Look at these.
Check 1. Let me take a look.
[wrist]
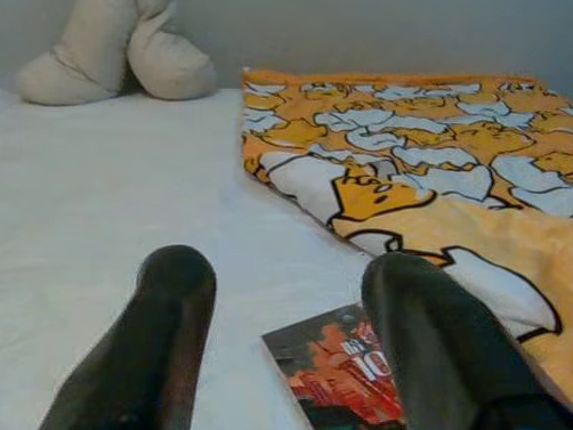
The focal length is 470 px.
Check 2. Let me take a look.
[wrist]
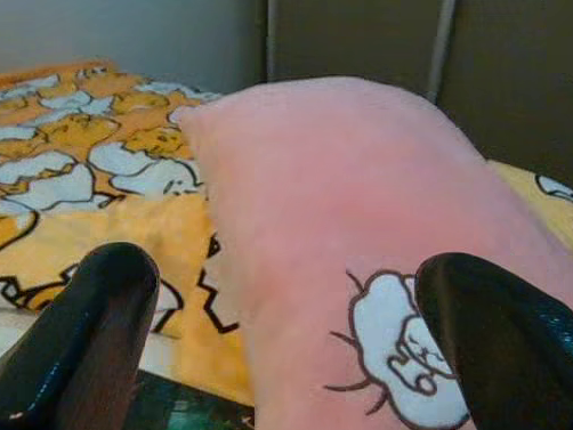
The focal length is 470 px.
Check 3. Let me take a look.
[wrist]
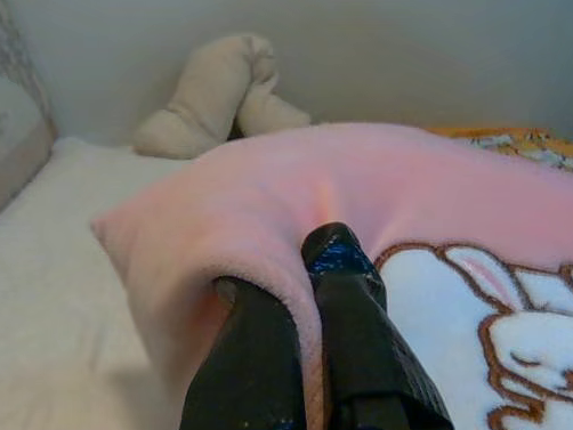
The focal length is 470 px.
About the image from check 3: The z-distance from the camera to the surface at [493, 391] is 9.9 cm.
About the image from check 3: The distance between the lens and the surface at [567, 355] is 11.5 cm.
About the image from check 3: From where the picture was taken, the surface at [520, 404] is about 9.8 cm away.
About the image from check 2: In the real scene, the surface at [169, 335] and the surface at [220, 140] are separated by 16.6 cm, point to point.
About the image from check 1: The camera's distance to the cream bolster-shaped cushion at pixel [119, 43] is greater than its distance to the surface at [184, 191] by 41.7 cm.
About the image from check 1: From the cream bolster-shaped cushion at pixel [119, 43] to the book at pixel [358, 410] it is 100.7 cm.
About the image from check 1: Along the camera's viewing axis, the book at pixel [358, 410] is 30.2 cm out.
